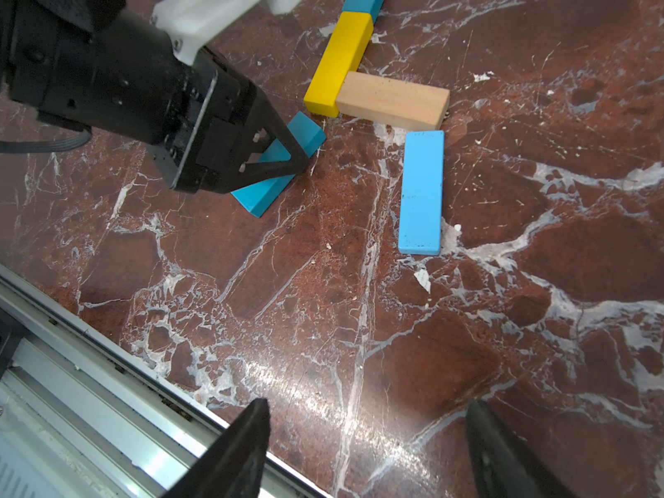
In the plane at right angles to the fingers, the tool must move to align with the light-blue block at pixel [423, 170] by 40 mm to the right and 44 mm up.
The approach depth from the fingertips to the light-blue block at pixel [423, 170] is about 148 mm.
